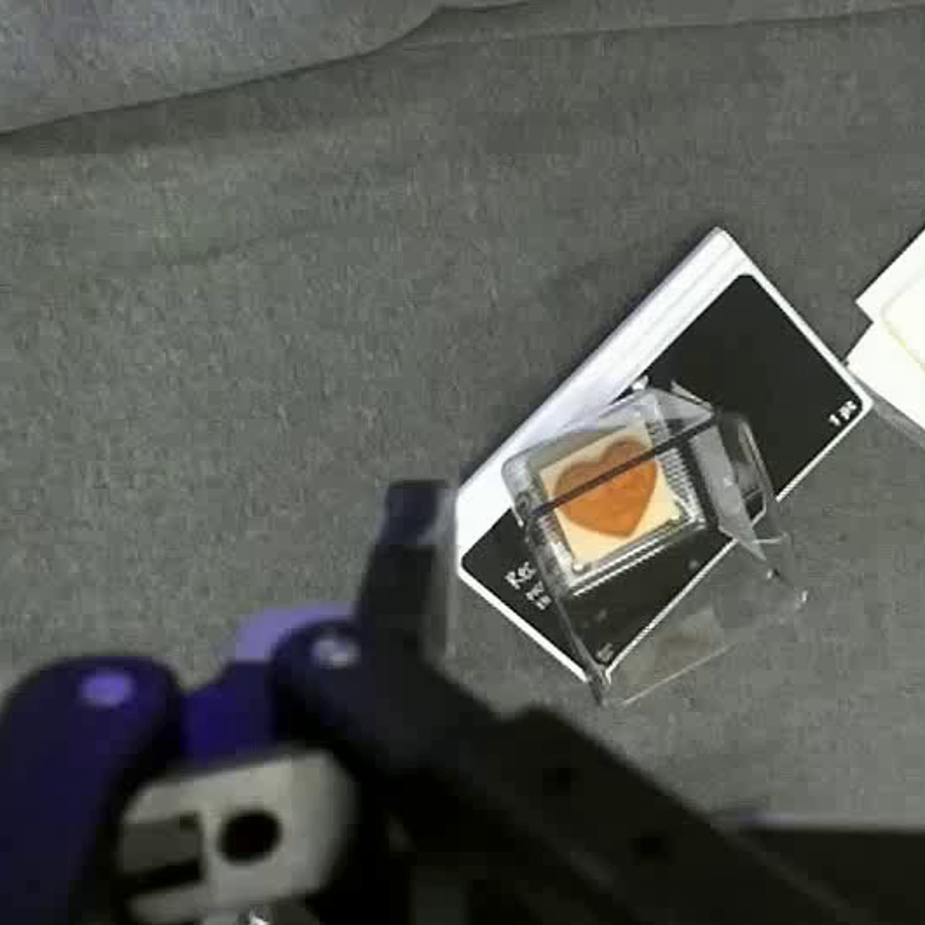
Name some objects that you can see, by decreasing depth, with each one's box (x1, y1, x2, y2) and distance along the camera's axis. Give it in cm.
1. black and white card: [457, 230, 869, 672]; 59.8 cm
2. clear plastic box: [503, 389, 806, 703]; 56.7 cm
3. wooden heart stamp: [541, 431, 675, 564]; 56.3 cm

